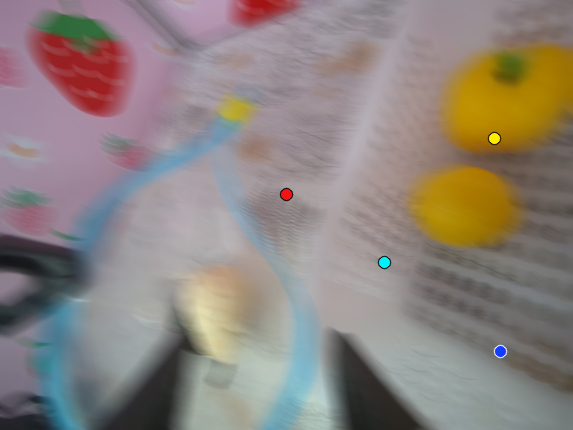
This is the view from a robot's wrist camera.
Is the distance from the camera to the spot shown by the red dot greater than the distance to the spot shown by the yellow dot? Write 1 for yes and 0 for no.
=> 1
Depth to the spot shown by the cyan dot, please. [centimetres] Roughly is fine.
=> 19
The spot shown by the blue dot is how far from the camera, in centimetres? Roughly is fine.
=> 18
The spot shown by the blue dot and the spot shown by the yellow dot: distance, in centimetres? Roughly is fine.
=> 13
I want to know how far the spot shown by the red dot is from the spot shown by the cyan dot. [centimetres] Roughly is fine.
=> 15
